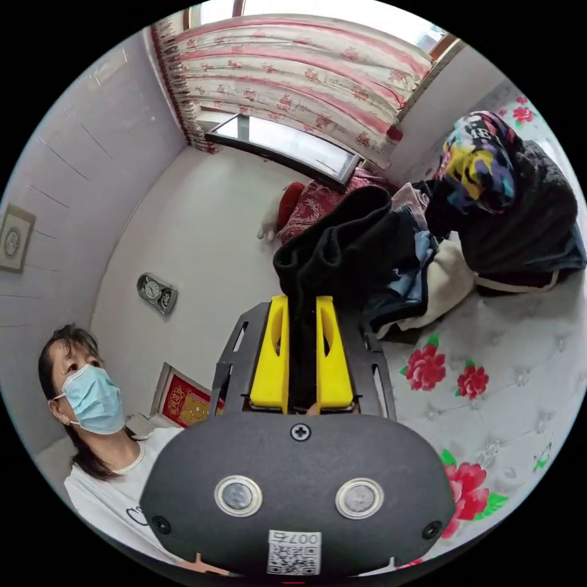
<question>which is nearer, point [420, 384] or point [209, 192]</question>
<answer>point [420, 384]</answer>
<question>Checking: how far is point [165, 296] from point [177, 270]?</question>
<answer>0.31 metres</answer>
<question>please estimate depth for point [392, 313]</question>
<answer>0.56 metres</answer>
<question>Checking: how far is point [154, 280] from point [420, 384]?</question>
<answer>2.40 metres</answer>
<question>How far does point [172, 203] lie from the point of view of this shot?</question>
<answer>1.69 metres</answer>
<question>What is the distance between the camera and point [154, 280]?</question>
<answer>1.60 metres</answer>
